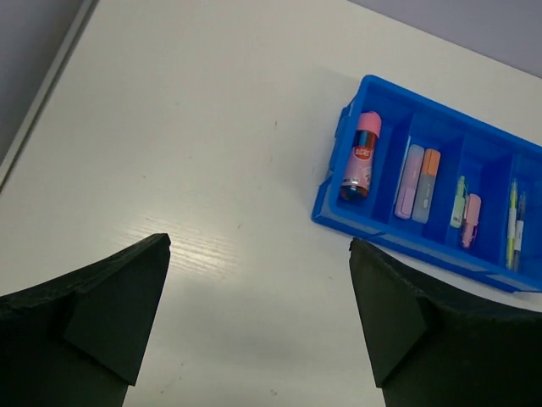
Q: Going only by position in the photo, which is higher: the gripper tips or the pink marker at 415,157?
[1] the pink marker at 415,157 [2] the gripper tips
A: [1] the pink marker at 415,157
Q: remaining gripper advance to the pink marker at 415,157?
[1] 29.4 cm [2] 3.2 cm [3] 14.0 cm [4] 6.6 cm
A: [1] 29.4 cm
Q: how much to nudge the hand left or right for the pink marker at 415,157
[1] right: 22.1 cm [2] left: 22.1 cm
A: [1] right: 22.1 cm
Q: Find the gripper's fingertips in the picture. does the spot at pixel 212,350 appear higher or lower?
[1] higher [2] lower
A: [2] lower
